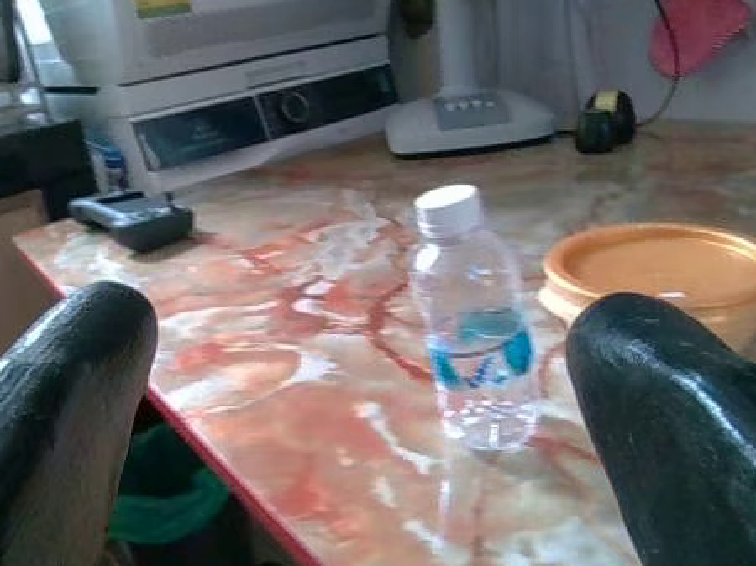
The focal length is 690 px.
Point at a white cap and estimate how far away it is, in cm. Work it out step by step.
Location: (449, 210)
Endpoints: (418, 217), (480, 205)
Apparent span = √((480 − 418)² + (217 − 205)²) = 63 px
Real span ≈ 2.9 cm
Depth = focal length × real span / apparent span = 690 × 2.9 / 63 = 31.8 cm
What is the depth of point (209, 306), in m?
0.564
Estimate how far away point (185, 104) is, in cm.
108.3
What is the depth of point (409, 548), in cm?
29.0
